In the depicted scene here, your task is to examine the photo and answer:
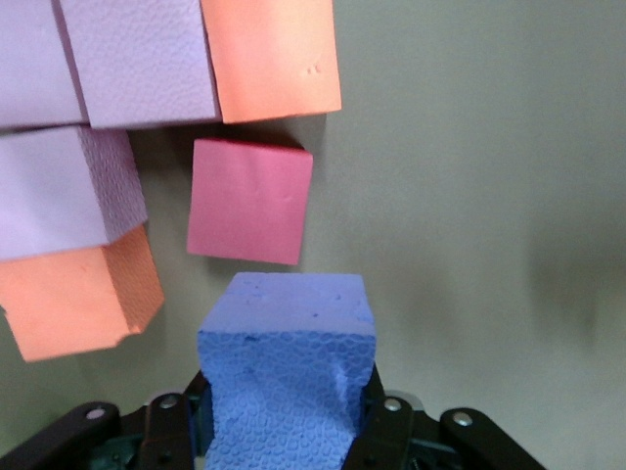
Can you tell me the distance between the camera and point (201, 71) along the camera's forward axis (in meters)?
0.175

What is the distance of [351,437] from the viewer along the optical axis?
12.9 cm

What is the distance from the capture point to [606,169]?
0.883 ft

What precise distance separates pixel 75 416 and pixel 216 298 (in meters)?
0.165

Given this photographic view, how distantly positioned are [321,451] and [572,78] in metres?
0.273

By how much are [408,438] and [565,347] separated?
0.280 meters

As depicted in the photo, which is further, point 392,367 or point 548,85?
point 392,367

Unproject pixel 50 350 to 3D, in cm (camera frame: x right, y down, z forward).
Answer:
(-14.9, 6.2, 21.1)

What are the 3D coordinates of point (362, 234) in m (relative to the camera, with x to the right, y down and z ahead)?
(0.032, -0.003, 0.267)

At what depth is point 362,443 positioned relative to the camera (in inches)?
3.56

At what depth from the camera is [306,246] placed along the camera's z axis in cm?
26.6

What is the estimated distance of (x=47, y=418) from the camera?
0.941 feet

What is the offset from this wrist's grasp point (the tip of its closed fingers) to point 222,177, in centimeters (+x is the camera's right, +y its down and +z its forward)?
(-3.7, -9.3, 2.7)

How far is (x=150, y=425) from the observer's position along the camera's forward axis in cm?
10.2

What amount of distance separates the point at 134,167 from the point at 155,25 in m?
0.096

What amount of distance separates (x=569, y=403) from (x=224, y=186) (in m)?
0.343

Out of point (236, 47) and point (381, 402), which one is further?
point (236, 47)

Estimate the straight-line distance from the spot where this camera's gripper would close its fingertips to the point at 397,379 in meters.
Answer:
0.166

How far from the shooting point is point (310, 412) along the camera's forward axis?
0.417 ft

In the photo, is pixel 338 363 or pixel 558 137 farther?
pixel 558 137

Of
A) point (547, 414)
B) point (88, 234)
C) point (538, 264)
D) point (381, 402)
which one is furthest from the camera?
point (547, 414)

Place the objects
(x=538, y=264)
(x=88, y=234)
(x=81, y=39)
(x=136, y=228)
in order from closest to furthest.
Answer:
(x=81, y=39)
(x=88, y=234)
(x=136, y=228)
(x=538, y=264)

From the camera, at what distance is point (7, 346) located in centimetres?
26.7

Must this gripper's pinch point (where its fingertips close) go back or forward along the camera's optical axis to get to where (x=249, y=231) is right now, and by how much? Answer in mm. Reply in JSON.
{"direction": "forward", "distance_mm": 36}

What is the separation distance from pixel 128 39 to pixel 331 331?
15.6 cm

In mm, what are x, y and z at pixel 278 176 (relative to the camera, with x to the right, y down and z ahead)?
(-19, -32, 194)

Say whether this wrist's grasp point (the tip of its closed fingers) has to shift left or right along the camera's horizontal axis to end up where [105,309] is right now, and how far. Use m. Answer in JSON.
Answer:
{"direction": "left", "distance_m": 0.106}
